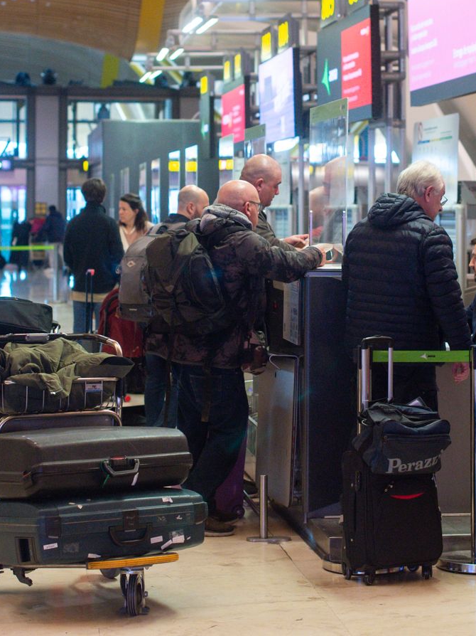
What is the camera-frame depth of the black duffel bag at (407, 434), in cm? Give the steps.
Opposite edges: (353, 440), (450, 440)
Physical span across the view ≈ 35.0 cm
Span in pixels = 450 - 353 = 97 px
Focal length ≈ 1240 px
Distance = focal length × physical span / span in pixels = 1240 × 35.0 / 97 = 447.4 cm
